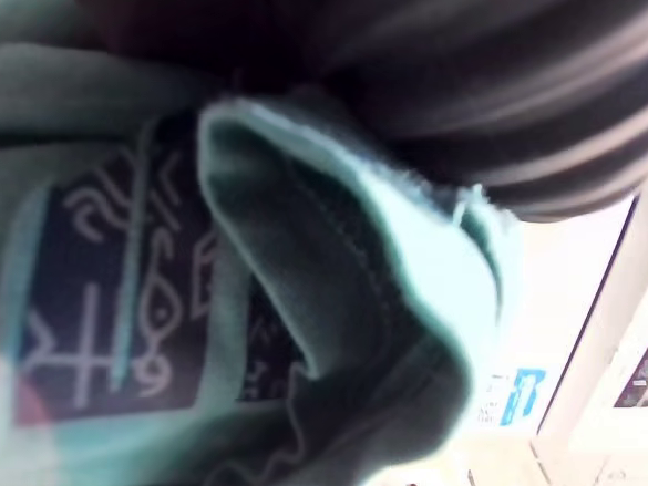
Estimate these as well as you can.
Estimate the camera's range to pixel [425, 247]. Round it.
6 cm

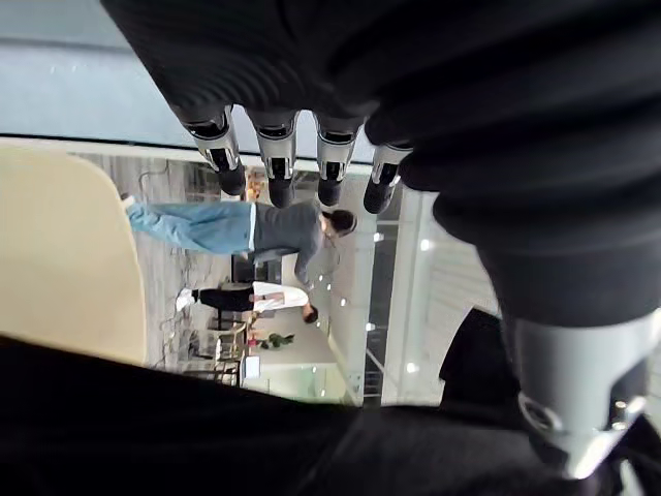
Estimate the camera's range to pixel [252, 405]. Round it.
12 cm

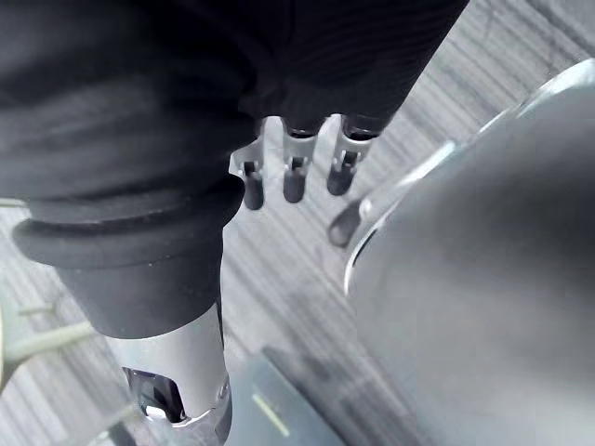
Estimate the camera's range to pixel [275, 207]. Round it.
66 cm

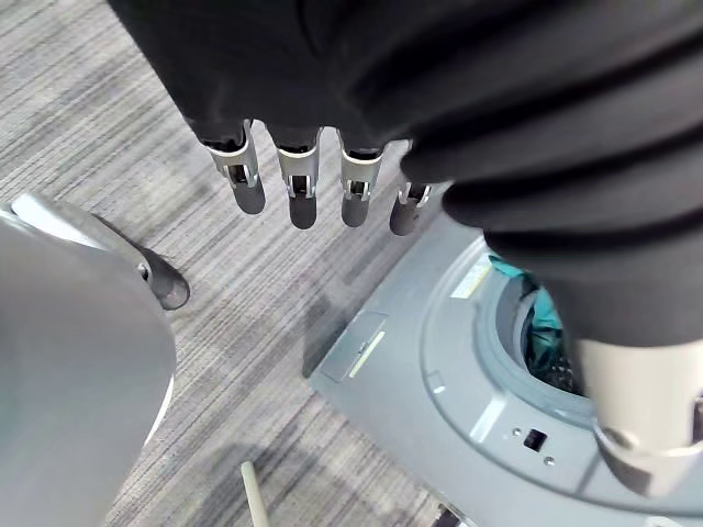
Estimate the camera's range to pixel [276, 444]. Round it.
64 cm

